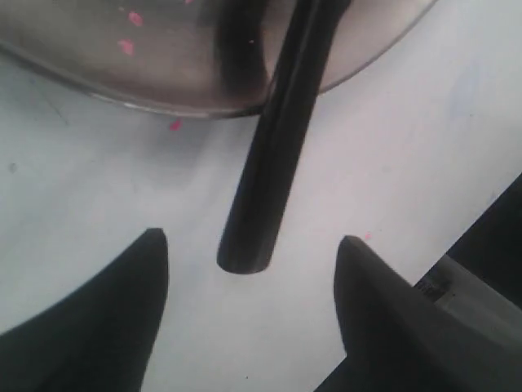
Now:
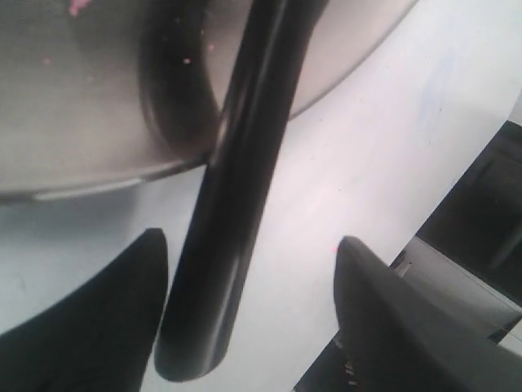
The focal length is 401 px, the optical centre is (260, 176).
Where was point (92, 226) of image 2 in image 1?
[180, 157]
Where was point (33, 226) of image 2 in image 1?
[146, 147]
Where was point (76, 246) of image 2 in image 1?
[169, 169]
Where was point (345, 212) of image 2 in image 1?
[375, 198]
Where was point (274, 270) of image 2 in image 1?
[308, 236]
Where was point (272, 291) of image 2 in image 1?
[306, 257]
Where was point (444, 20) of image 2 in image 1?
[469, 31]
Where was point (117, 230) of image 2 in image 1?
[195, 165]
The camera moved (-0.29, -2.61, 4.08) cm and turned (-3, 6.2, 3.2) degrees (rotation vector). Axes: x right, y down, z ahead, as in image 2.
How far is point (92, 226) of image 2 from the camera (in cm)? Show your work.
In image 1: (180, 157)
Lens distortion: small
With the camera's turn undone = (180, 157) rotated by (3, -6.2, -3.2) degrees = (132, 141)
Shift in y = 141 - 226 = -85 px
Pixels from centre = 141 - 176 = -35 px
Depth = (focal length * move down - pixels from centre * move ahead) / shift = (401 * (-2.61) - (-35) * 4.08) / (-85) = (-1046.61 - (-142.8)) / (-85) = -903.81 / (-85) = 10.6 cm
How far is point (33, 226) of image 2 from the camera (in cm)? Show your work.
In image 1: (146, 147)
Lens distortion: small
With the camera's turn undone = (146, 147) rotated by (3, -6.2, -3.2) degrees = (95, 132)
Shift in y = 132 - 226 = -94 px
Pixels from centre = 132 - 176 = -44 px
Depth = (focal length * move down - pixels from centre * move ahead) / shift = (401 * (-2.61) - (-44) * 4.08) / (-94) = (-1046.61 - (-179.52)) / (-94) = -867.09 / (-94) = 9.2 cm
